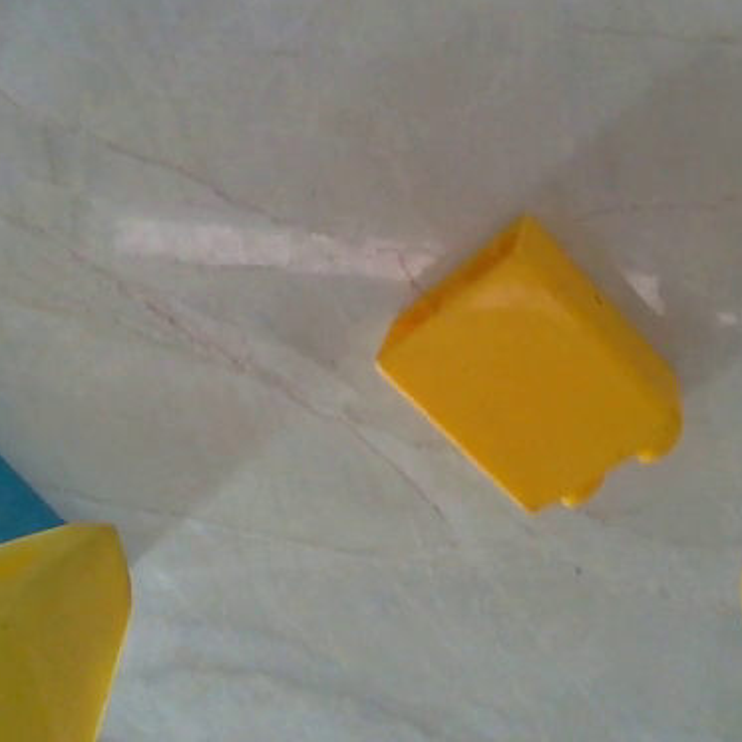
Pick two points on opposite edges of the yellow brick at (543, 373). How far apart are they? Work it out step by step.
Physical size ≈ 3.4 cm
Opposite edges: (461, 449), (615, 308)
Apparent size = sqrt((615 - 461)^2 + (449 - 308)^2) = 209 px
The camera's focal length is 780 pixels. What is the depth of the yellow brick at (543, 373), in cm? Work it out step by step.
Depth = focal length * physical size / apparent size = 780 * 3.4 / 209 = 12.7 cm
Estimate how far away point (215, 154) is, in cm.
13.2
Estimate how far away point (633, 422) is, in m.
0.120
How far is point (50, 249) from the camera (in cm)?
14.7
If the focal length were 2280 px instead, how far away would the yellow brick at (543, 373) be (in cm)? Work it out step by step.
Depth = focal length * physical size / apparent size = 2280 * 3.4 / 209 = 37.1 cm
